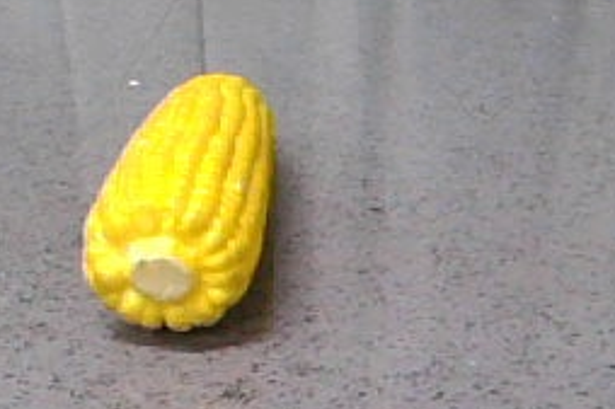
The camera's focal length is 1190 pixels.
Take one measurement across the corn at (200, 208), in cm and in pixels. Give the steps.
Real size: about 5.3 cm
Endpoints: (114, 165), (268, 242)
Size in the image = sqrt((268 - 114)^2 + (242 - 165)^2) = 172 px
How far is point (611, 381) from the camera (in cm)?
32.1
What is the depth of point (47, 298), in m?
0.370
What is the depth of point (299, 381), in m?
0.322
